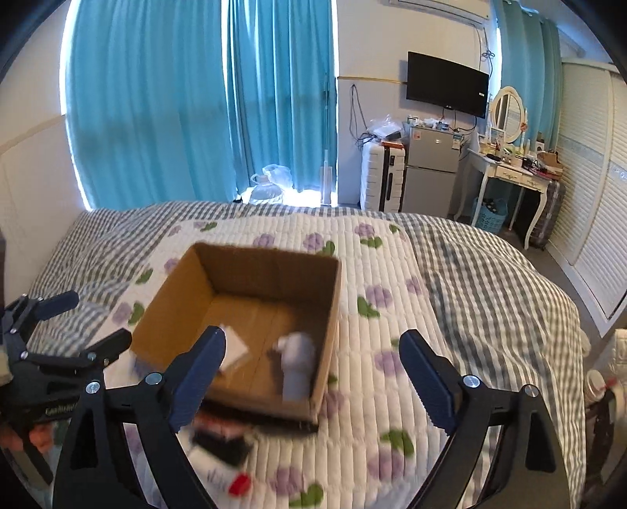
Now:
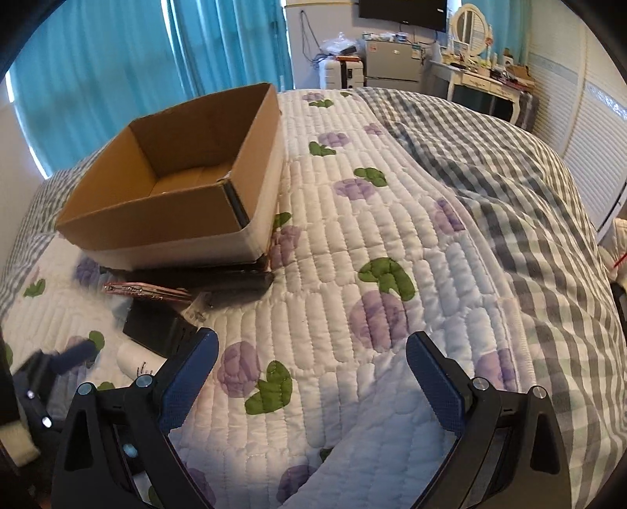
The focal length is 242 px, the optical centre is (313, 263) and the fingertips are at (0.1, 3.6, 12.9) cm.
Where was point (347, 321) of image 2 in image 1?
[366, 464]
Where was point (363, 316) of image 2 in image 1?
[377, 463]
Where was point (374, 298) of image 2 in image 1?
[386, 453]
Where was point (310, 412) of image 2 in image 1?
out of view
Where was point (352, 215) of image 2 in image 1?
[384, 392]
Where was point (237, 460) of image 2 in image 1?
out of view
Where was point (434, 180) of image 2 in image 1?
[452, 353]
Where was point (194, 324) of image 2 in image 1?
[252, 443]
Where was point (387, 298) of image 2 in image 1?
[395, 452]
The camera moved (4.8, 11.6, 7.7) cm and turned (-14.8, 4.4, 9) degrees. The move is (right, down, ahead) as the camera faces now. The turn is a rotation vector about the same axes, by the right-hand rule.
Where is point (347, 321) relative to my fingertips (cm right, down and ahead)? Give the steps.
Match in image 1: (366, 464)
Lens distortion: too large to triangulate
Estimated depth ≈ 17.5 cm
Right of the camera = (x − centre x) × depth / focal length = (347 − 313) × 17.5 / 242 = 2.5 cm
Down from the camera = (y − centre y) × depth / focal length = (321 − 263) × 17.5 / 242 = 4.2 cm
Offset = (right, down, depth) − fingertips = (2.5, 4.2, 17.5) − (0.1, 3.6, 12.9) = (2.4, 0.6, 4.6) cm
Between the fingers? no
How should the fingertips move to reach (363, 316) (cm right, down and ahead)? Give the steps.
Match in image 1: (377, 463)
Lens distortion: too large to triangulate
Estimated depth ≈ 17.3 cm
Right of the camera ≈ 3.7 cm
Down from the camera ≈ 4.0 cm
Offset = (right, down, depth) − fingertips = (3.7, 4.0, 17.3) − (0.1, 3.6, 12.9) = (3.6, 0.4, 4.4) cm
Between the fingers? no
